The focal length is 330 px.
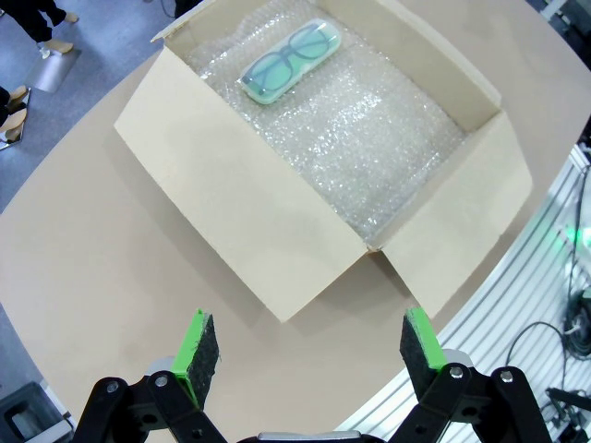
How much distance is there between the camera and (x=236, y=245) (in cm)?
36.2

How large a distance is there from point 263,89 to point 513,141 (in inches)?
13.08

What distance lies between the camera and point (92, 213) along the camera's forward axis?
0.42 metres

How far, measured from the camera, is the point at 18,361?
1.22 m

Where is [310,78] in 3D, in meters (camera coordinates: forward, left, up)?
(0.440, -0.022, 0.208)

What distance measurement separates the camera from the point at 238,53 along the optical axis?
0.44 metres

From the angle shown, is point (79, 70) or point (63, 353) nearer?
point (63, 353)

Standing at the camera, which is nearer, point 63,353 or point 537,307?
point 63,353

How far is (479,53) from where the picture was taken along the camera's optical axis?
47.2 centimetres

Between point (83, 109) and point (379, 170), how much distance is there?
64.14 inches

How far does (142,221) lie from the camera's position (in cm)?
42.2

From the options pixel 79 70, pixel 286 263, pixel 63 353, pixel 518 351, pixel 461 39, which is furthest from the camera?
pixel 79 70

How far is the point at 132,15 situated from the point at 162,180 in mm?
1770

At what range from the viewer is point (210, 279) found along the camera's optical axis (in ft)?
1.36

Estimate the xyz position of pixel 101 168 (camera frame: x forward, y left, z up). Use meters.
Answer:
(0.431, 0.284, 0.086)

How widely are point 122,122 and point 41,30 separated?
1.70 metres

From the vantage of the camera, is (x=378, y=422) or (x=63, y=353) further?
(x=378, y=422)

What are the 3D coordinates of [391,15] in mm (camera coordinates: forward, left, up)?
(374, -129, 283)

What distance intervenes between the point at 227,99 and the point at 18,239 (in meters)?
0.41

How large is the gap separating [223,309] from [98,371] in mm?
216

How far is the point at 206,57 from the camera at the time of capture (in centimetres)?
41.7

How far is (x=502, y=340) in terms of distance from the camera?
547 millimetres

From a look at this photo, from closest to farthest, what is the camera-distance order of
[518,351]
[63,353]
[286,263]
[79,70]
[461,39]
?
[286,263] → [63,353] → [461,39] → [518,351] → [79,70]
